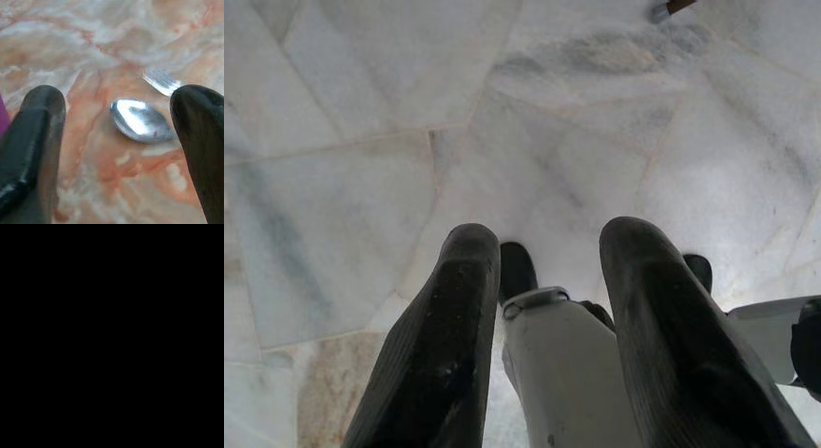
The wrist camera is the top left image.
Between the fork at pixel (163, 81) and the spoon at pixel (139, 120), the one that comes first in depth is the spoon.
From the image, the width of the spoon at pixel (139, 120) is estimated at 0.048 m.
